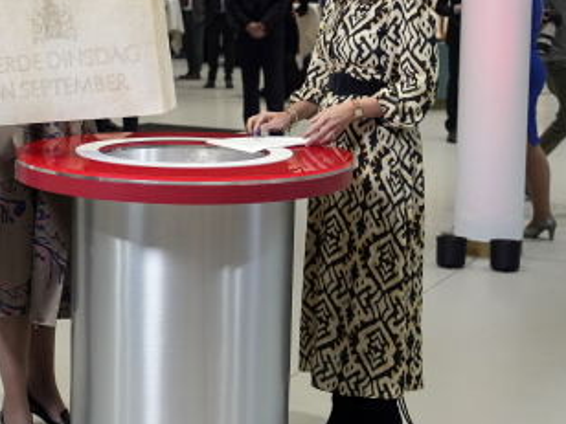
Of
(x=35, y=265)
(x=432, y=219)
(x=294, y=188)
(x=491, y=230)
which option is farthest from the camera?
(x=432, y=219)

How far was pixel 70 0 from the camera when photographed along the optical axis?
2.63m

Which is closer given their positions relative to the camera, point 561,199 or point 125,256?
point 125,256

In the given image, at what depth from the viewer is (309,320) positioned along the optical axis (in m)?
3.28

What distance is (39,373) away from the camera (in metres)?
3.45

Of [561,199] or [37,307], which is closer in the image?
[37,307]

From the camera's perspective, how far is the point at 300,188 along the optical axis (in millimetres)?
2558

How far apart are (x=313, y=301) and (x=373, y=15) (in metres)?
0.77

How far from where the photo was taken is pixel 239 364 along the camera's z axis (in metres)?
2.70

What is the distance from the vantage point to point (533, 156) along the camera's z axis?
6.16 meters

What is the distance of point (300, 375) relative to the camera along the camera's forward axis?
4.12 meters

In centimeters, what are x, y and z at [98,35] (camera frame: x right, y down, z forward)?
(-41, -39, 265)

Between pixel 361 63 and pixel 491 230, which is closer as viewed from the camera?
pixel 361 63

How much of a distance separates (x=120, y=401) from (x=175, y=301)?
0.27 meters

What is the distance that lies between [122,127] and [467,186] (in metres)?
5.17

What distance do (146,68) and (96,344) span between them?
635mm

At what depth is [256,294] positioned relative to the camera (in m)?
2.71

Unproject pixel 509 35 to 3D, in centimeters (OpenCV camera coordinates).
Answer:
(100, -79, 549)

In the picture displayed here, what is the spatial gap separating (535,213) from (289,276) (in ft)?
12.1

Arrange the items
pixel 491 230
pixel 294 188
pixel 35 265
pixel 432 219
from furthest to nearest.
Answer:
pixel 432 219
pixel 491 230
pixel 35 265
pixel 294 188

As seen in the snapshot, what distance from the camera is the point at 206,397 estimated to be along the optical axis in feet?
8.79

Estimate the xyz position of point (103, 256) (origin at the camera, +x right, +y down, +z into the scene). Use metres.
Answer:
(-0.40, 0.10, 2.69)

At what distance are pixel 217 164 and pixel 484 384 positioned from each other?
5.65ft
